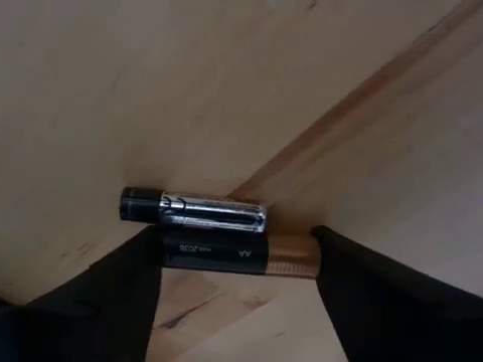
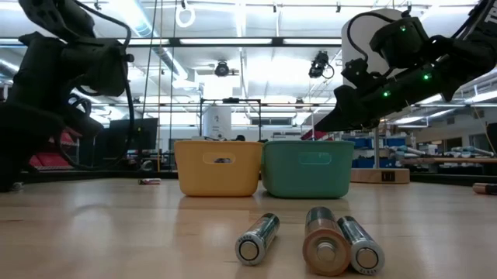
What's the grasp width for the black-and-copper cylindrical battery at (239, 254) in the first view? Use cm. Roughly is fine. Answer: 1 cm
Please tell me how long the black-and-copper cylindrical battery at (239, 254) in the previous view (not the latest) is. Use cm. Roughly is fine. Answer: 5 cm
